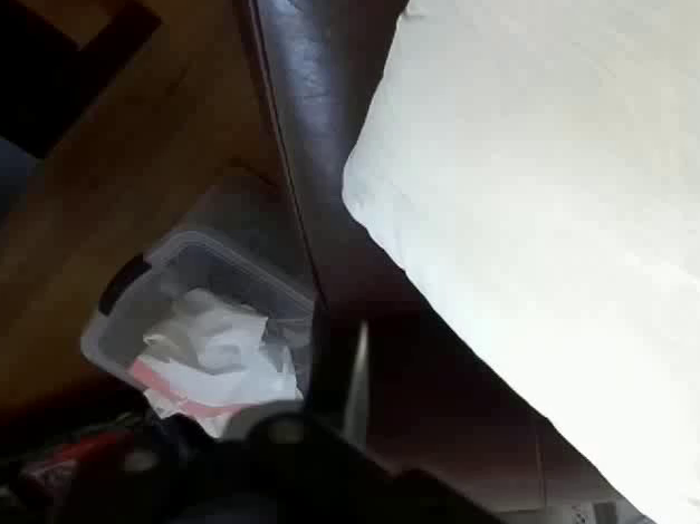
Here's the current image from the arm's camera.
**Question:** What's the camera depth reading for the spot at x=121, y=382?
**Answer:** around 176.5 cm

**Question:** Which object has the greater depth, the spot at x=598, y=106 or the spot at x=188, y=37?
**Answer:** the spot at x=188, y=37

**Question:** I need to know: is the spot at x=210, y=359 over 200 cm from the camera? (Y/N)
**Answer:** N

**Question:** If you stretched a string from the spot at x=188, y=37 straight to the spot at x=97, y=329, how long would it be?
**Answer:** around 47.1 cm

